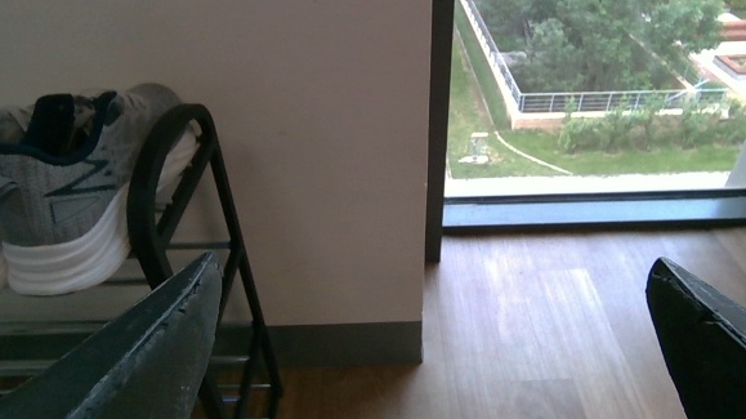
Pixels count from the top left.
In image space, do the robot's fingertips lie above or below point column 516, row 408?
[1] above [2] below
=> [1] above
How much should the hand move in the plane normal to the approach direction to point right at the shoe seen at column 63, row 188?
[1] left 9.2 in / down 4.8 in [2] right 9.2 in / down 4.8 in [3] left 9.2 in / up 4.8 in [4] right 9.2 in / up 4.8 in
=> [1] left 9.2 in / down 4.8 in
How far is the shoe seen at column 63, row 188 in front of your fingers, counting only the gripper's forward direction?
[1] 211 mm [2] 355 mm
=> [1] 211 mm
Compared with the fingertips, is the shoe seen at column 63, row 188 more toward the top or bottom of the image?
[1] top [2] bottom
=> [1] top
